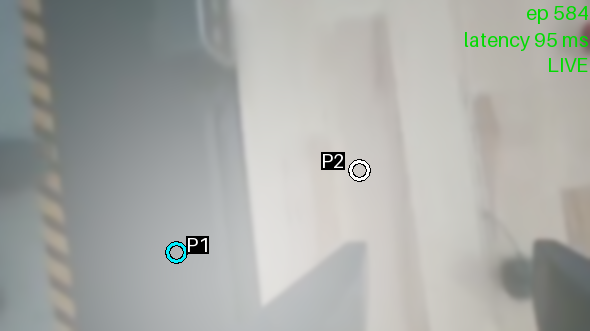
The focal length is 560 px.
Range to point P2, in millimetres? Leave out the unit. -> 327
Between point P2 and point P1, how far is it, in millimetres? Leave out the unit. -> 117
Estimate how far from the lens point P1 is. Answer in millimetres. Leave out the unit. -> 344
